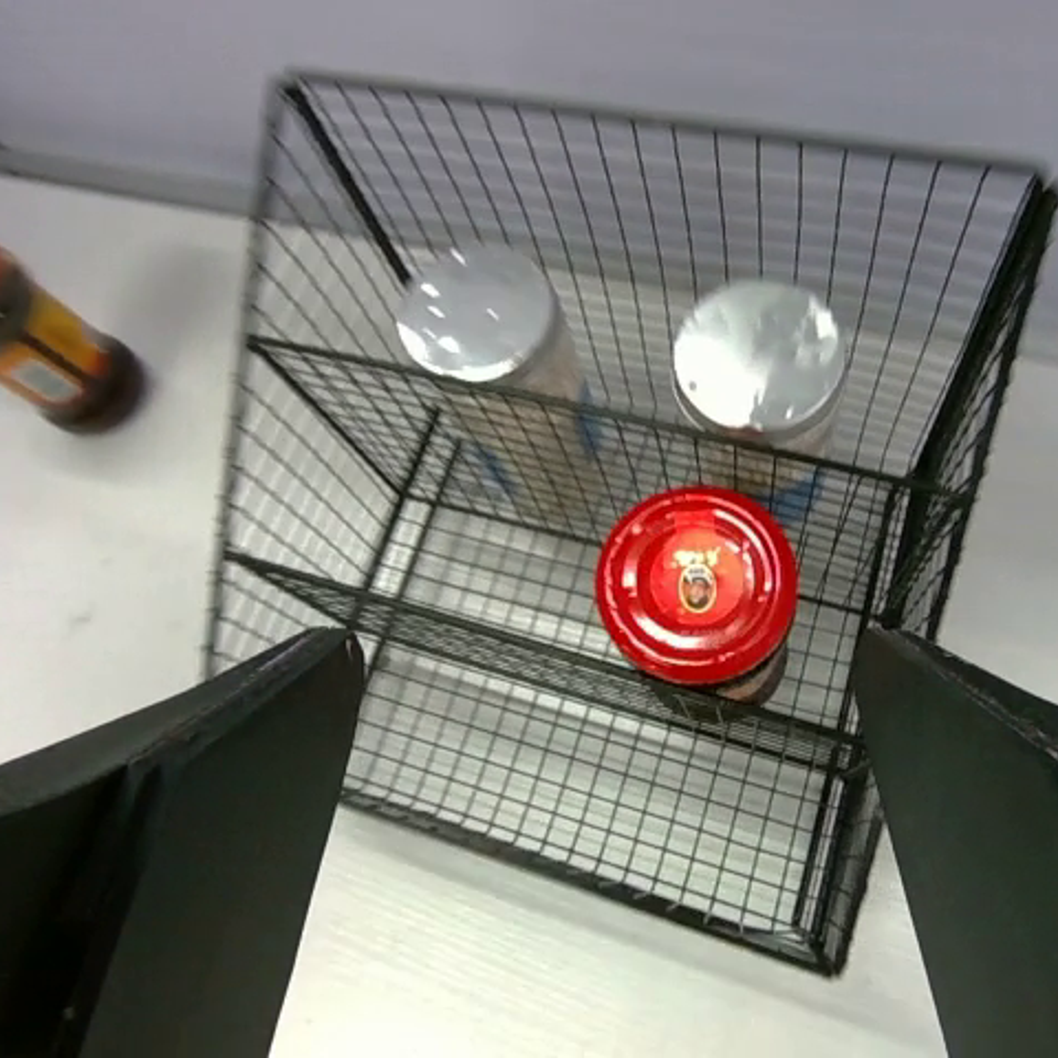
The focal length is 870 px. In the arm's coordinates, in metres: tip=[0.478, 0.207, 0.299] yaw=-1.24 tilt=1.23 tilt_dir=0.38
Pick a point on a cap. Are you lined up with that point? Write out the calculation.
Cap: pixel (695, 571)
Where the gripper would land, going straight down: (697, 789)
Error right in the image ~ 0.011 m
Error up in the image ~ 0.053 m
Image right, in the arm's axes = (cos(yaw), sin(yaw)) = (cos(-1.24), sin(-1.24)) = (0.325, -0.946)
Image up, in the arm's axes = (-sin(yaw), cos(yaw)) = (0.946, 0.325)
Move = error right * image right + error up * image up = 0.011 * (0.325, -0.946) + 0.053 * (0.946, 0.325) = (0.054, 0.007) m
New position = tip + move = (0.478, 0.207) + (0.054, 0.007) = (0.532, 0.214) m
Length of the move = sqrt(0.054**2 + 0.007**2) = 0.054 m
Lined up (within 0.02 m)? 0.054 >= 0.02, so no
